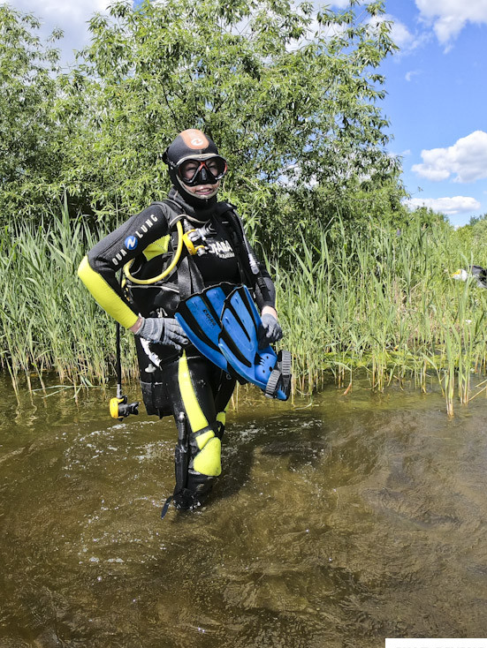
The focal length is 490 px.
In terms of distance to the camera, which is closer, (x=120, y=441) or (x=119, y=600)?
(x=119, y=600)

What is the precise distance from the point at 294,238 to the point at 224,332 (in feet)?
12.9

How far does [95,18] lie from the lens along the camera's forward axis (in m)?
6.71

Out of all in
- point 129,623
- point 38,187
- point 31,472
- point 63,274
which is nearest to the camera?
point 129,623

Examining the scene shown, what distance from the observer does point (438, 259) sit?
15.4 ft

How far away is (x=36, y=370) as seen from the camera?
209 inches

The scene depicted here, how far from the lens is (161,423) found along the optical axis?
4.01 m

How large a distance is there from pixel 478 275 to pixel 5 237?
4.78 metres

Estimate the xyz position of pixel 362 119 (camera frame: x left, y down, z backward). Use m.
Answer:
(-1.46, -2.51, -6.04)

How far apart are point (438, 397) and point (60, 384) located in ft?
12.6

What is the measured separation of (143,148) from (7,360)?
282 cm

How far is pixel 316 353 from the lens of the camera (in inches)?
183

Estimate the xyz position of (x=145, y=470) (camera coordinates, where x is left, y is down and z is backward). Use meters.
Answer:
(0.63, 0.93, -3.14)

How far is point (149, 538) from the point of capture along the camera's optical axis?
240 cm

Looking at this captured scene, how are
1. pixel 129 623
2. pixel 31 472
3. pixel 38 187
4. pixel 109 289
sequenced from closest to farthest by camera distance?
pixel 129 623
pixel 109 289
pixel 31 472
pixel 38 187

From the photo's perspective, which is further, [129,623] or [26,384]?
[26,384]

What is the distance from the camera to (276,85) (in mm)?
5129

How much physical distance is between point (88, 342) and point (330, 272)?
2.46 metres

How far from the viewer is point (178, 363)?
249 cm

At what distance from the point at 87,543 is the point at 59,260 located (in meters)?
3.15

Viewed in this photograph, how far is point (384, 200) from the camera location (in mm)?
6833

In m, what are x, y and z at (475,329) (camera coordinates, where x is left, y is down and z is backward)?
(-1.98, 0.05, -4.19)

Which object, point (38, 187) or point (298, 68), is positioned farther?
point (38, 187)
